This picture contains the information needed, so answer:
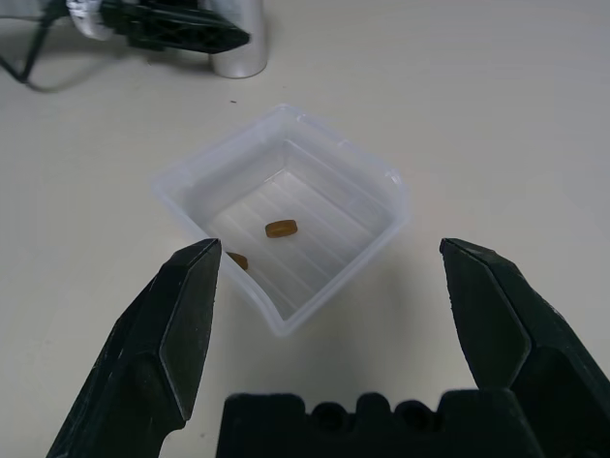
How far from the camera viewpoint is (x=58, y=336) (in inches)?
7.59

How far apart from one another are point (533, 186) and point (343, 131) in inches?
5.58

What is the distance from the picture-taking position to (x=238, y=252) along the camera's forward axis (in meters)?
0.226

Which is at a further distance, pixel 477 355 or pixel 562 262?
pixel 562 262

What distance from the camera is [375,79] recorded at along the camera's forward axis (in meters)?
0.348

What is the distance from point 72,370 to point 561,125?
37.8 centimetres

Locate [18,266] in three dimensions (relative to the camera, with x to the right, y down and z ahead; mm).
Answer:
(-168, 22, 219)

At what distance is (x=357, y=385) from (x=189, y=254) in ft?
0.376

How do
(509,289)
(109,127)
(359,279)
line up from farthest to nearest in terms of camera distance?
(109,127), (359,279), (509,289)

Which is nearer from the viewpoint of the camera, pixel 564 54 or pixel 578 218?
pixel 578 218

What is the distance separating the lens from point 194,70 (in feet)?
1.175

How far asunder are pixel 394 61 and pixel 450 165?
0.491 ft

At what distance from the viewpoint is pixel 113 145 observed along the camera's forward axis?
0.946ft

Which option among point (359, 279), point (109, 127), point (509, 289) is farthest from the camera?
point (109, 127)

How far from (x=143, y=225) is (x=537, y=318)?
220 millimetres

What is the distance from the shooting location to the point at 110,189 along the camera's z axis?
0.259 meters

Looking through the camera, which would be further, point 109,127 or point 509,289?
point 109,127

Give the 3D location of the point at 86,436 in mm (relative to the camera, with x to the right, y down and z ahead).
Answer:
(-35, 33, 59)

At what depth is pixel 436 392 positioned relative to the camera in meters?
0.179

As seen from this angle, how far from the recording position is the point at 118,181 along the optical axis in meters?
0.264

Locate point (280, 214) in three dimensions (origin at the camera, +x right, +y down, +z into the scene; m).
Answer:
(-0.016, -0.009, 0.246)

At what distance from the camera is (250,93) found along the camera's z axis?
0.334 m

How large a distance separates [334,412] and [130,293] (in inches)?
7.06
